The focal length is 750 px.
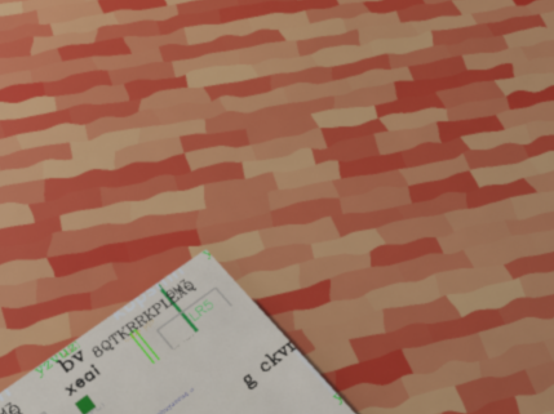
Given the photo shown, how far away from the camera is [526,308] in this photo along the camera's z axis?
308mm

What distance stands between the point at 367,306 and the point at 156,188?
0.105 m

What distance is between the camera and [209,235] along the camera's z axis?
31.9 centimetres

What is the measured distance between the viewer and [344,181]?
1.105ft

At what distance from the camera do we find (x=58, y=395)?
26.6 centimetres

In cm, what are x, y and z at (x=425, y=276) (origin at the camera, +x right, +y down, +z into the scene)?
(6.2, 2.9, 31.4)

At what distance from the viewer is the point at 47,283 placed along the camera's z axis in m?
0.303

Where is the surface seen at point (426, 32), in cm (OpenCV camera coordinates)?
(7.7, -8.9, 38.8)

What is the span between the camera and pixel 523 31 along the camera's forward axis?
0.392m

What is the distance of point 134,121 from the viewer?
1.141 ft

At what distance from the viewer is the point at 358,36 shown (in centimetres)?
38.4

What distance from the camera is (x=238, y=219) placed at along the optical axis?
0.323 metres

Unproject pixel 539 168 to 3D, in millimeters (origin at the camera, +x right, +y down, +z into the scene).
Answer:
(121, -18, 347)

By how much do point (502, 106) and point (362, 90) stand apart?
0.068 m
